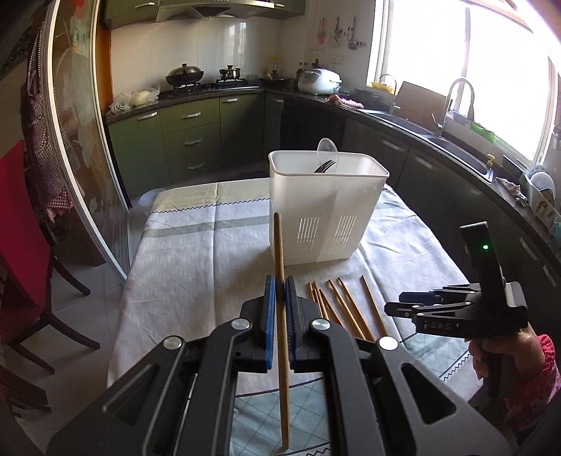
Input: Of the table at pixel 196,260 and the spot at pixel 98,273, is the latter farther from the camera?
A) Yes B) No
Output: A) Yes
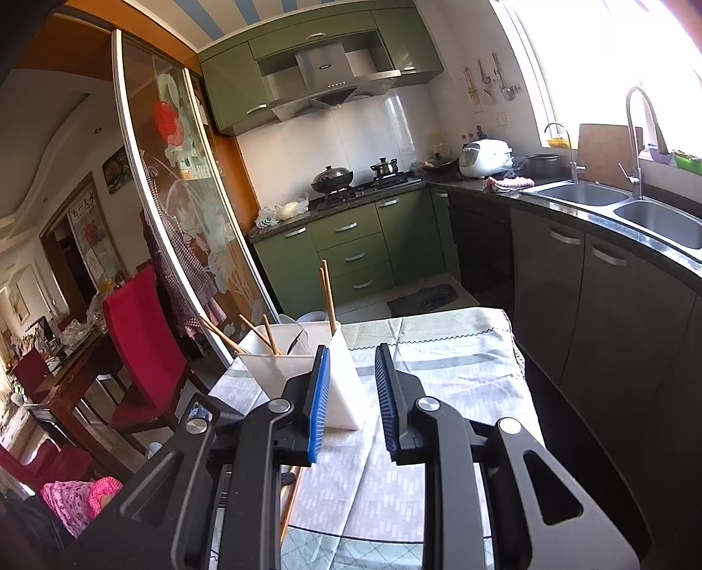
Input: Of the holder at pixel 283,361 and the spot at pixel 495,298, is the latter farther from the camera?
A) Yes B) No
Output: A) Yes
